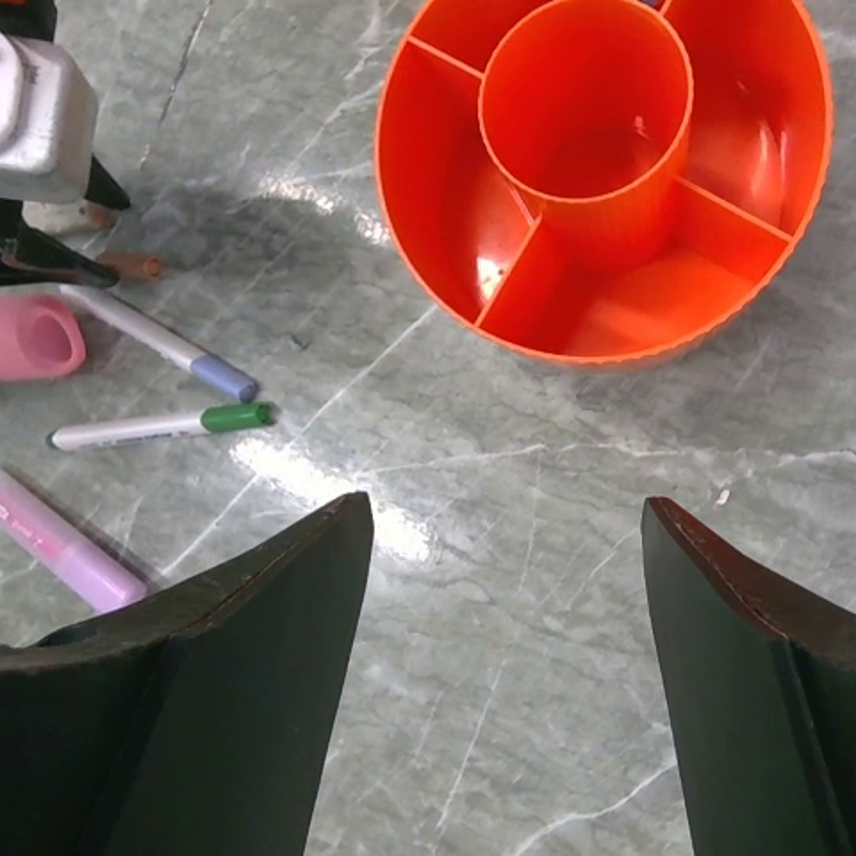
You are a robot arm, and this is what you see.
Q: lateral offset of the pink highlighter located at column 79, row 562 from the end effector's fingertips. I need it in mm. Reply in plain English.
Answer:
The arm's lateral step to align the jaws with the pink highlighter located at column 79, row 562 is 220 mm to the left.
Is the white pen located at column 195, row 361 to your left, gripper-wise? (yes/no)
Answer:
yes
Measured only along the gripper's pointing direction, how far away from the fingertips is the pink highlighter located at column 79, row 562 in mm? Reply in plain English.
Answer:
Projected onto the approach axis, the distance from the fingertips to the pink highlighter located at column 79, row 562 comes to 87 mm.
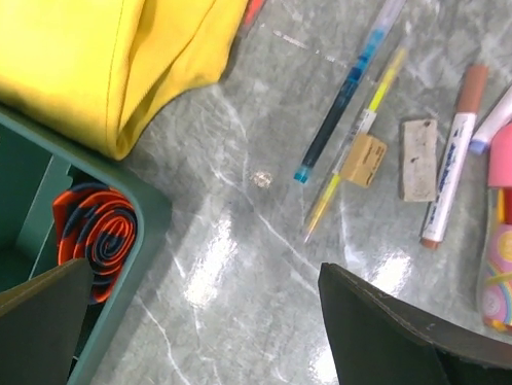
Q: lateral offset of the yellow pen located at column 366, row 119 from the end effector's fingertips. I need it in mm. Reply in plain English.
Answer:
The arm's lateral step to align the jaws with the yellow pen located at column 366, row 119 is 105 mm to the right.
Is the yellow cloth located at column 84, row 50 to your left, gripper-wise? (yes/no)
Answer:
yes
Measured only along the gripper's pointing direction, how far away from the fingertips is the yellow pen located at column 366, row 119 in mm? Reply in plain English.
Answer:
Projected onto the approach axis, the distance from the fingertips to the yellow pen located at column 366, row 119 comes to 150 mm.
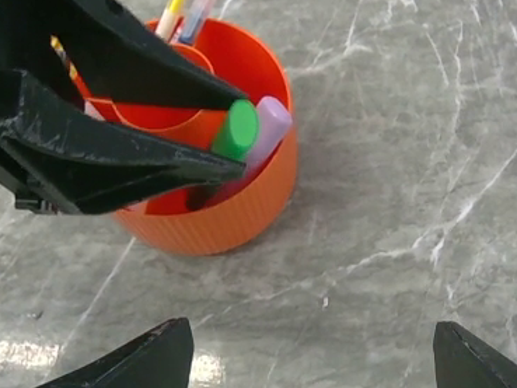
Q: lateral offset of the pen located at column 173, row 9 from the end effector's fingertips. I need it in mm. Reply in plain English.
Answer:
The arm's lateral step to align the jaws with the pen located at column 173, row 9 is 98 mm to the left.
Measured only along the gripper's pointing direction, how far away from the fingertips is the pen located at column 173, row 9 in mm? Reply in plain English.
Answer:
Projected onto the approach axis, the distance from the fingertips to the pen located at column 173, row 9 comes to 272 mm.
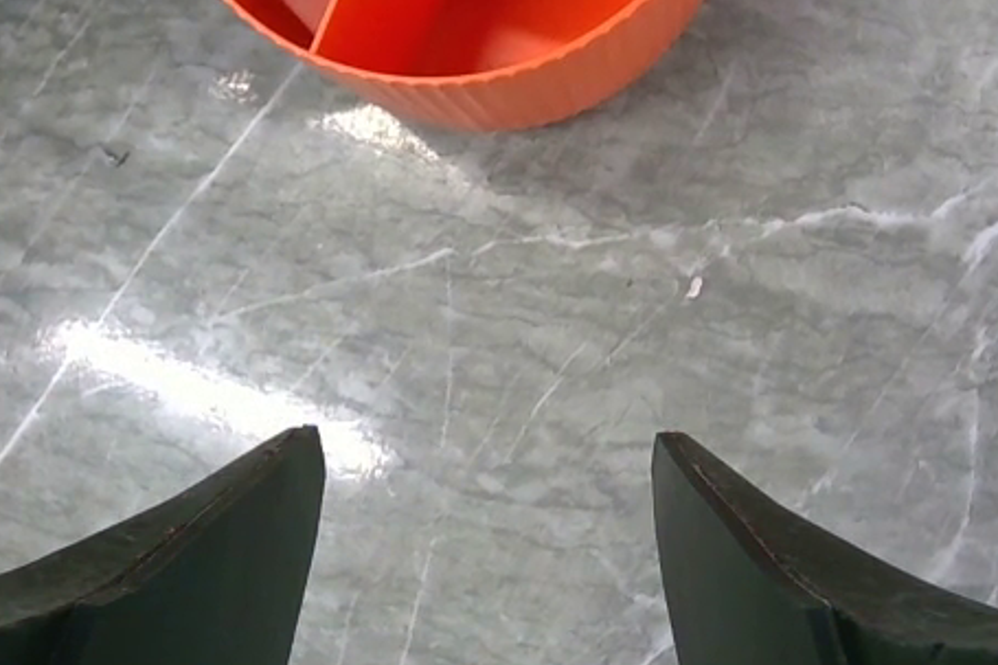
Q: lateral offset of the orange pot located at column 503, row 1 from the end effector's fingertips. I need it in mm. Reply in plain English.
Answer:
The arm's lateral step to align the jaws with the orange pot located at column 503, row 1 is 1 mm to the right.
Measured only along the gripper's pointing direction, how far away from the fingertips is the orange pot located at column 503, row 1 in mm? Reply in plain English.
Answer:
Projected onto the approach axis, the distance from the fingertips to the orange pot located at column 503, row 1 comes to 168 mm.
